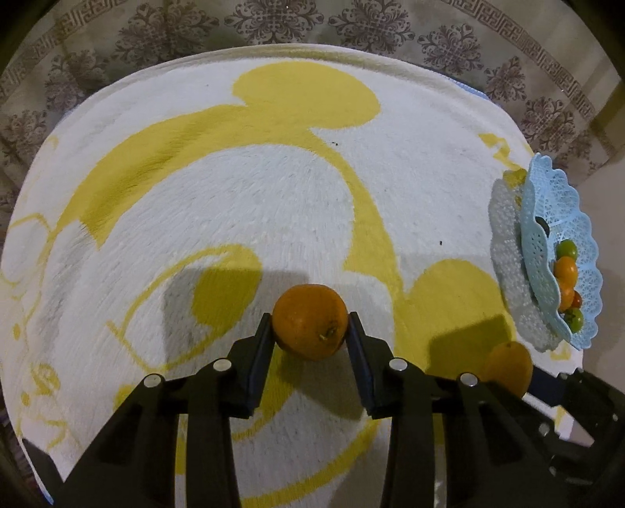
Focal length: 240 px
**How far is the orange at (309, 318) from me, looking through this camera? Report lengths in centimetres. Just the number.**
10.3

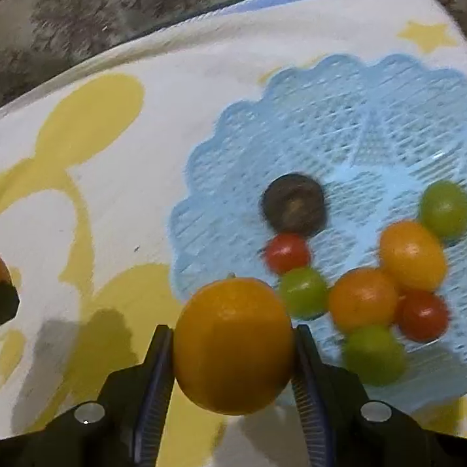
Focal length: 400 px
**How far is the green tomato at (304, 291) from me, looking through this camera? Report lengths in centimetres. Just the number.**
21.5

